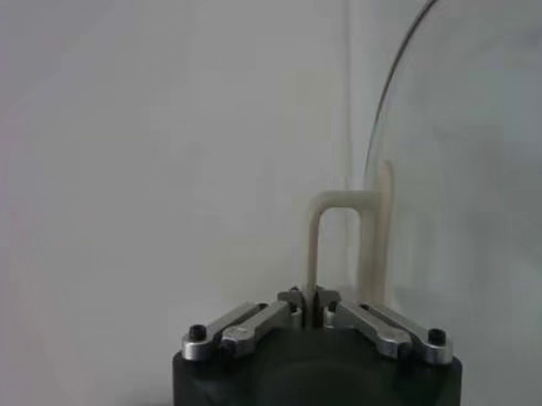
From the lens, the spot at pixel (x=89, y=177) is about 484 mm away.
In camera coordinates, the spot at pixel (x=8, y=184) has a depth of 483 mm.
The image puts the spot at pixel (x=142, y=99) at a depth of 470 mm.
